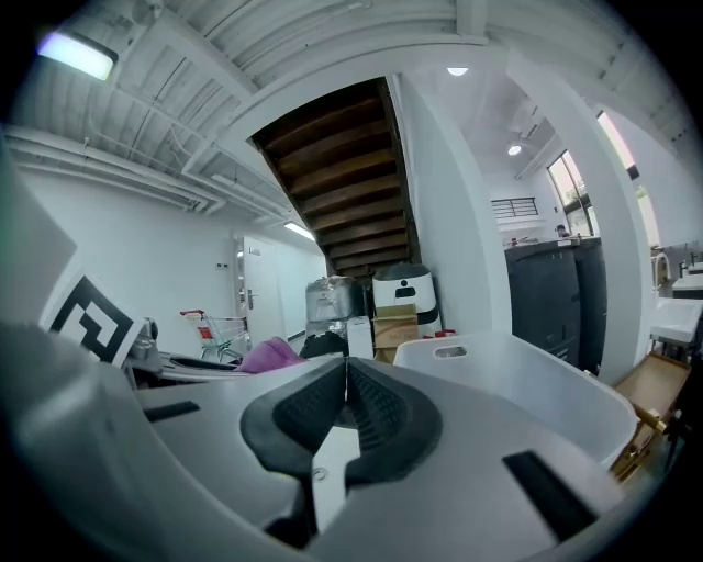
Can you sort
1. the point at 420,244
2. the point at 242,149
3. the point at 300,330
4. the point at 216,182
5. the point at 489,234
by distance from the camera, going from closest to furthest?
the point at 489,234 < the point at 242,149 < the point at 216,182 < the point at 420,244 < the point at 300,330

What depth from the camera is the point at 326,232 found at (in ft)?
7.453

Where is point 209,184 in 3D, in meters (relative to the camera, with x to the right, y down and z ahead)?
(-1.572, -1.034, 1.378)

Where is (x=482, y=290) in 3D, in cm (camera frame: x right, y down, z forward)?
(58.0, 5.8, 60.7)

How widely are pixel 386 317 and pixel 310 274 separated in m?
3.583

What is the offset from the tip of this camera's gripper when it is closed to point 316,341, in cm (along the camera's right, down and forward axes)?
(-24.9, 45.7, 112.9)

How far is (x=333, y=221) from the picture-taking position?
201.3 cm

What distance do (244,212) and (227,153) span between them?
57.39 inches

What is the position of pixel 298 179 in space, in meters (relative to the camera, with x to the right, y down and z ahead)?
(-0.573, -1.092, 1.650)

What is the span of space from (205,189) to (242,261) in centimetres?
120.0

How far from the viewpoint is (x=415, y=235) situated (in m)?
2.297

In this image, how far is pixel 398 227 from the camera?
199.5 cm

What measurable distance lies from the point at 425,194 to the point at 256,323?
288.8 cm

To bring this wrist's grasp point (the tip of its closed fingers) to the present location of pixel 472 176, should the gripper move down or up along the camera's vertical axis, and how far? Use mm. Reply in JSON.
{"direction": "up", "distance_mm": 501}

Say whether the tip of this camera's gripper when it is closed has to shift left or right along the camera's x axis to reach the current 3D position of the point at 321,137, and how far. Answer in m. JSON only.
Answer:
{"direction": "left", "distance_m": 0.266}

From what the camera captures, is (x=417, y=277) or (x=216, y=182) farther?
(x=216, y=182)

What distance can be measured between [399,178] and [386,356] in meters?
1.660

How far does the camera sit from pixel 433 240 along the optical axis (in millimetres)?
1426

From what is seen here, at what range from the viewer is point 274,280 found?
3.073 m

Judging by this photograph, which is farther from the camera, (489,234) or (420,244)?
(420,244)

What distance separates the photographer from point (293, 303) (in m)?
3.579

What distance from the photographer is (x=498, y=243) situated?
21.01 inches

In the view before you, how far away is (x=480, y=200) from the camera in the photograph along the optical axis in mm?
557

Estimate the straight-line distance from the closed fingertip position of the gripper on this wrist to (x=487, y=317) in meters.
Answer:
0.766

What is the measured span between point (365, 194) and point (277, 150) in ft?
3.393

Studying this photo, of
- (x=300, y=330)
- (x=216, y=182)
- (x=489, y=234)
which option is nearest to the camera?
(x=489, y=234)

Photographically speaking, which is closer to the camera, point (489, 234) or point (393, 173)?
point (489, 234)
